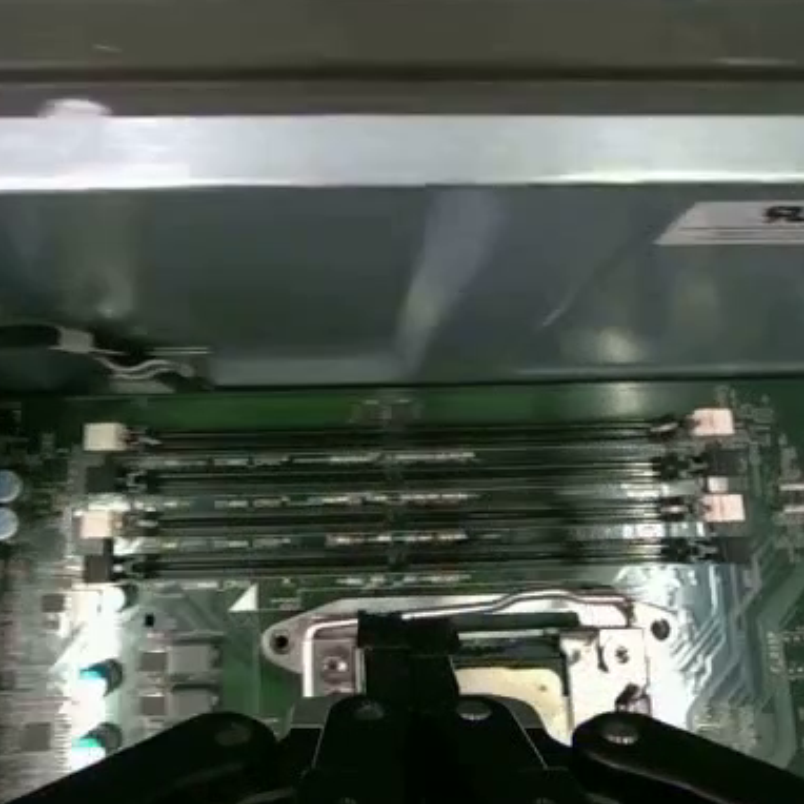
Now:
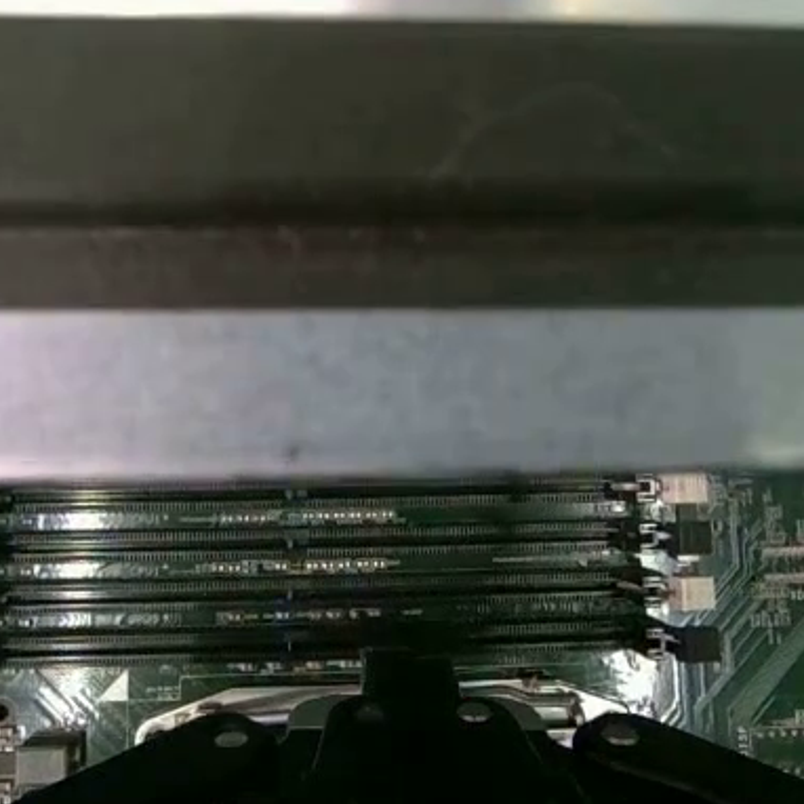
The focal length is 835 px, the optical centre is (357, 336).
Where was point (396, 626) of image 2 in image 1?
[478, 547]
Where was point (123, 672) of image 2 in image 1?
[252, 585]
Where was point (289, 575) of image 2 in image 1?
[387, 505]
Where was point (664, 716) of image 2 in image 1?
[703, 626]
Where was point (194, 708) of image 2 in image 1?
[313, 614]
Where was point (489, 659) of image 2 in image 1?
[556, 572]
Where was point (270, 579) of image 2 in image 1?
[372, 508]
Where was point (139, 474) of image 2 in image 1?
[482, 182]
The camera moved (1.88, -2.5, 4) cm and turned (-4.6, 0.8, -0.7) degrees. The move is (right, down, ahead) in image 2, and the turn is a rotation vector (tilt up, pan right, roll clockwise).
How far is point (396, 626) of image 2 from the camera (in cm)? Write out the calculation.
In image 1: (478, 547)
Lens distortion: small
Corrected for the turn = (478, 547) rotated by (4.6, -0.8, 0.7) degrees = (462, 478)
Parallax in y = 478 - 626 = -148 px
Pixels from centre = 478 - 336 = 142 px
Depth = (focal length × move down - pixels from centre × move ahead) / parallax = (835 × (-2.5) - 142 × 4) / (-148) = (-2087.5 - 568) / (-148) = -2655.5 / (-148) = 17.9 cm
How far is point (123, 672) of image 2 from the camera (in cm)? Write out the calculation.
In image 1: (252, 585)
Lens distortion: small
Corrected for the turn = (252, 585) rotated by (4.6, -0.8, 0.7) degrees = (240, 513)
Parallax in y = 513 - 672 = -159 px
Pixels from centre = 513 - 336 = 177 px
Depth = (focal length × move down - pixels from centre × move ahead) / parallax = (835 × (-2.5) - 177 × 4) / (-159) = (-2087.5 - 708) / (-159) = -2795.5 / (-159) = 17.6 cm
